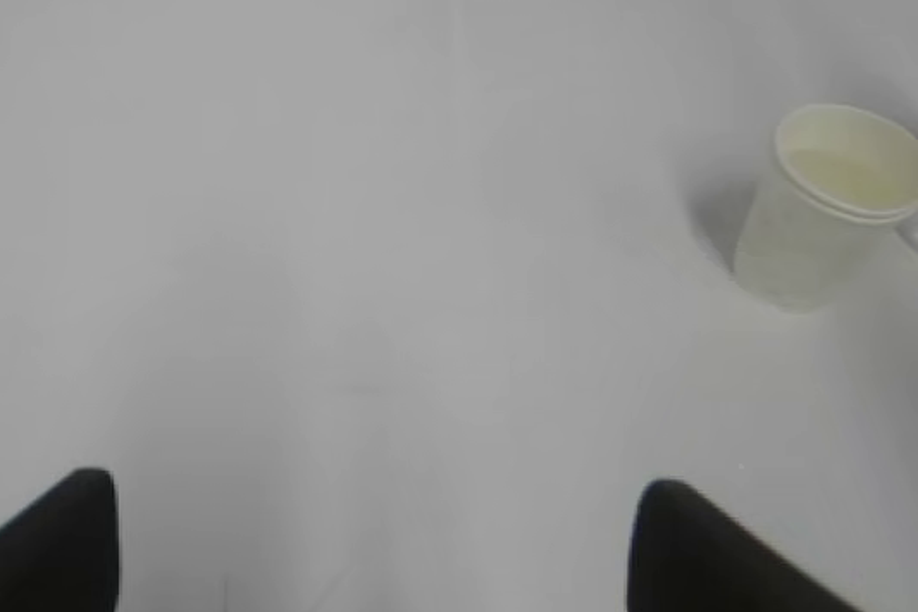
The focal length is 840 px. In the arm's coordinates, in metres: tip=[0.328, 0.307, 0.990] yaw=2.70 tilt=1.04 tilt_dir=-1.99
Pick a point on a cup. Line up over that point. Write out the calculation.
Cup: pixel (825, 207)
Spot straight below the gripper: below the image
Offset right in the image ≈ 0.194 m
Offset up in the image ≈ 0.217 m
Image right, in the arm's axes = (cos(yaw), sin(yaw)) = (cos(2.70), sin(2.70)) = (-0.904, 0.427)
Image up, in the arm's axes = (-sin(yaw), cos(yaw)) = (-0.427, -0.904)
Move = offset right · image right + offset up · image up = 0.194 · (-0.904, 0.427) + 0.217 · (-0.427, -0.904) = (-0.268, -0.113) m
New position = tip + move = (0.328, 0.307) + (-0.268, -0.113) = (0.060, 0.194) m
Length of the move = √((-0.268)² + (-0.113)²) = 0.291 m
Already lined up (within 0.02 m)? 0.291 ≥ 0.02, so no
